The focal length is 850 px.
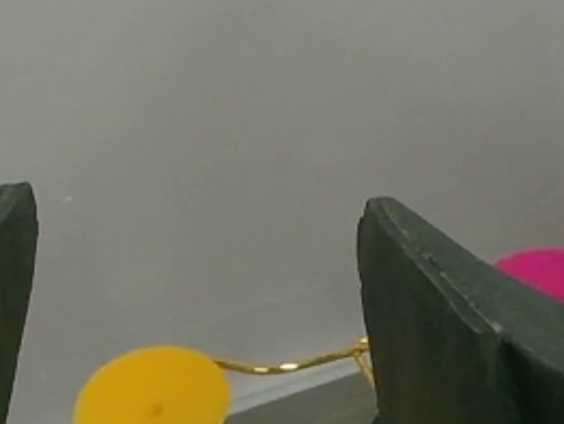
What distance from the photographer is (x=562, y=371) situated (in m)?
0.075

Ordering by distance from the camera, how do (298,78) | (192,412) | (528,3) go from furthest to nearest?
(528,3)
(298,78)
(192,412)

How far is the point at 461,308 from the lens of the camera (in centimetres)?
9.6

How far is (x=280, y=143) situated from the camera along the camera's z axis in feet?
2.197

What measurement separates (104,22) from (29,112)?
0.274 ft

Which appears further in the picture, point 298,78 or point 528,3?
point 528,3

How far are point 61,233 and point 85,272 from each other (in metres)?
0.041

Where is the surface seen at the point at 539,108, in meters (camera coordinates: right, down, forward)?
(0.224, -0.091, 0.752)

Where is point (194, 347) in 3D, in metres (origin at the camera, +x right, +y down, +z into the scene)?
(-0.076, 0.115, 0.737)

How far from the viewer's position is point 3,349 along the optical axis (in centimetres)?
12.7

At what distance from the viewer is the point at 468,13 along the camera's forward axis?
0.676 meters

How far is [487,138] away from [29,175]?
39.1 cm

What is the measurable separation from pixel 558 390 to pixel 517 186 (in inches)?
29.21

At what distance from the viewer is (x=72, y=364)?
69.8 centimetres

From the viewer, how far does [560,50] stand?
0.730 meters

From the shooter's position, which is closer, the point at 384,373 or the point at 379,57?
the point at 384,373

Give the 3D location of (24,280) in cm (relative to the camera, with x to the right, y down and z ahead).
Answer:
(-4.4, 1.2, 14.2)

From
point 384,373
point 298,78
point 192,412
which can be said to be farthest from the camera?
point 298,78

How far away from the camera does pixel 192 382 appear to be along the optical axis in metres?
0.421

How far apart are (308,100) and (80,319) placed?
0.830ft

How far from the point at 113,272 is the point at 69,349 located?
0.077 m

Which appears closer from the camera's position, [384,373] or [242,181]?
[384,373]

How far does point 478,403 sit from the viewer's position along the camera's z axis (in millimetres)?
90
